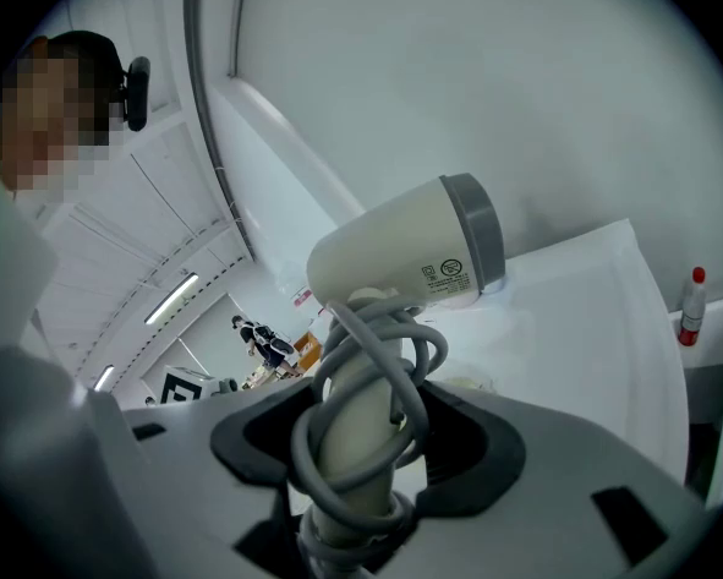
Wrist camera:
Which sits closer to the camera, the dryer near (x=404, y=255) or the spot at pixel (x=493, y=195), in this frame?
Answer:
The dryer near (x=404, y=255).
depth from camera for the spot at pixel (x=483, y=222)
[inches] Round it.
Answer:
4 in.
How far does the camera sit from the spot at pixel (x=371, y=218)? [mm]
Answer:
115 mm.
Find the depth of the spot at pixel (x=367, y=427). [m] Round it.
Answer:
0.08 m.
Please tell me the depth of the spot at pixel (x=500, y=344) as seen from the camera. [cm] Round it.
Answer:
36 cm.
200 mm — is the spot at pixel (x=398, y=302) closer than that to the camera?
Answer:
Yes.
